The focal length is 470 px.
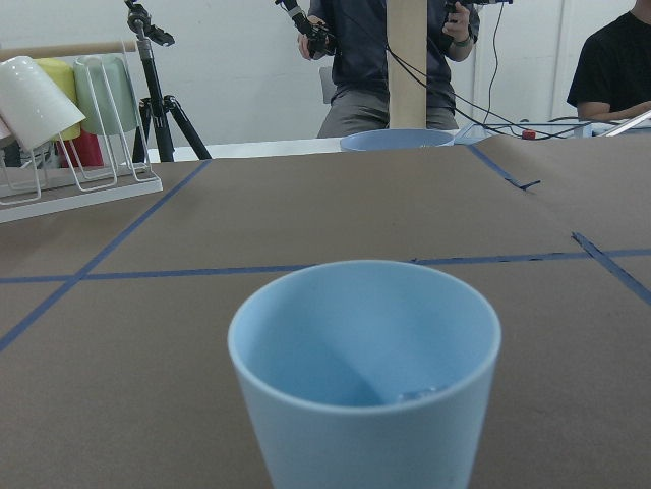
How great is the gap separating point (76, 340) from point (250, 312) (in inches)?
7.81

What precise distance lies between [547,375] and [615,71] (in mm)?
1663

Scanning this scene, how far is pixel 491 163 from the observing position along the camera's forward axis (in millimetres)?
608

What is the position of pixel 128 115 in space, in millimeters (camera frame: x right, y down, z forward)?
(-249, -166, 597)

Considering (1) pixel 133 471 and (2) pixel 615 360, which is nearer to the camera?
(1) pixel 133 471

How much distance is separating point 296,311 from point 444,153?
566 millimetres

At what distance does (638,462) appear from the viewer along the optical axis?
18.5cm

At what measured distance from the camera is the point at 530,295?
306 mm

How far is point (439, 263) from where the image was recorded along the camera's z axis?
0.36m

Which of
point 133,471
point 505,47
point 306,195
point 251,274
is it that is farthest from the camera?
point 505,47

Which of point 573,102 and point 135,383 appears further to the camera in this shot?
point 573,102

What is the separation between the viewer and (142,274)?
37.5 cm

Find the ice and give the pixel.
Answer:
(418, 393)

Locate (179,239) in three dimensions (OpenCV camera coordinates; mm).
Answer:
(-136, -7, 439)

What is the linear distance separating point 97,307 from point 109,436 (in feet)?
0.45

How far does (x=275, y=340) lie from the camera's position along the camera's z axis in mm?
159

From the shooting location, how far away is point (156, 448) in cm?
21.0

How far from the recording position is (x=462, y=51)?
156.2 centimetres
